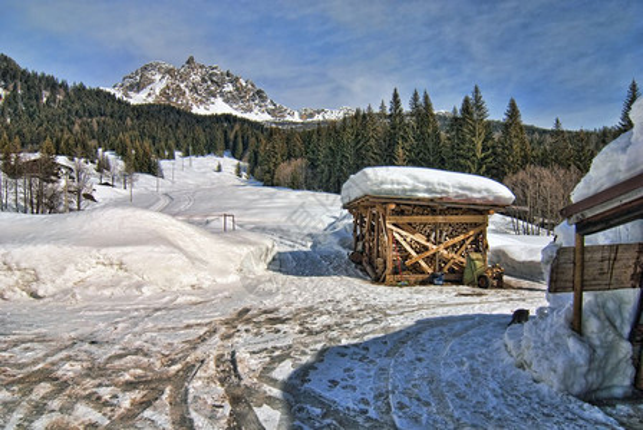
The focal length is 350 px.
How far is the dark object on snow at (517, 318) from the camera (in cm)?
555.9
